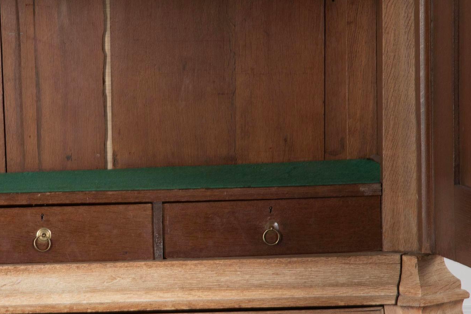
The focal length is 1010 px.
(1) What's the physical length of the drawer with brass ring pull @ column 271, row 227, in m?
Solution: 0.345m
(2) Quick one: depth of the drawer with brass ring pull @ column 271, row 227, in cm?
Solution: 160.7cm
